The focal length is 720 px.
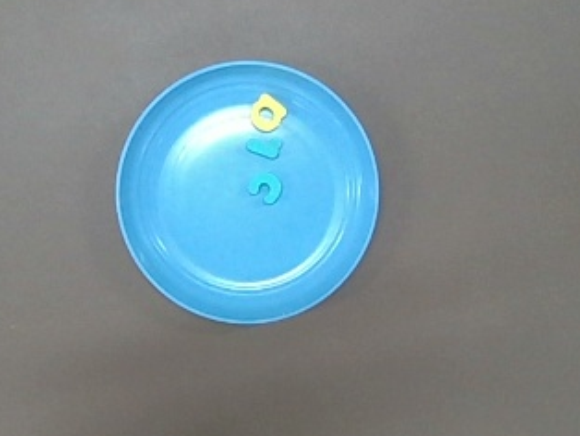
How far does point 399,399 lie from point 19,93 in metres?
0.388

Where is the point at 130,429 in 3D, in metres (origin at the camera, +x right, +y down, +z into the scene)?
(-0.130, 0.172, 0.570)

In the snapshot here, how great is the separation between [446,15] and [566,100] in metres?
0.116

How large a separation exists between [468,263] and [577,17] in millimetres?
207

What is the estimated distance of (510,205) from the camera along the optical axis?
0.582 meters

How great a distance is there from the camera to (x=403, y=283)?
579mm

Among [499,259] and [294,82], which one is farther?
[499,259]

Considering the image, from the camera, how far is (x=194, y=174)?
549 mm

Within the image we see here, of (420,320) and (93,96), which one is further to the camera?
(420,320)

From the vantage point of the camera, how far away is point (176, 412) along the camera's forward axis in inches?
22.52

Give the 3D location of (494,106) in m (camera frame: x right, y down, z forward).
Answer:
(0.157, -0.087, 0.574)

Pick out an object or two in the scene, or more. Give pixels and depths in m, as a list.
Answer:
- blue plate (187, 218): 0.551 m

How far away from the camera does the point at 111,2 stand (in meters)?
0.540

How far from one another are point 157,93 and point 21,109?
10.7cm

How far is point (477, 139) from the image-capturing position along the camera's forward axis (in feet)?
1.886

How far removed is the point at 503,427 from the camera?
597mm

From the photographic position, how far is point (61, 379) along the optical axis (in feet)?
1.841
